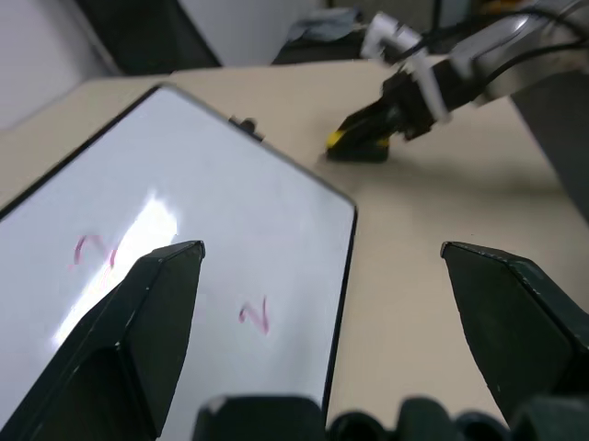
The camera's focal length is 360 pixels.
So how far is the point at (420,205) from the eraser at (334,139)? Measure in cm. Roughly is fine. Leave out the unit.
12

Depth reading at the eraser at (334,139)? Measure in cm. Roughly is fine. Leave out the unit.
40

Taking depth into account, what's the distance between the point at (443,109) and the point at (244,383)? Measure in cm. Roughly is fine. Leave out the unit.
28

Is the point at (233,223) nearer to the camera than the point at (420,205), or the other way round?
point at (233,223)

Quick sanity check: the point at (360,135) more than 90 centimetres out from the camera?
no

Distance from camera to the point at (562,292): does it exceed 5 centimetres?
yes

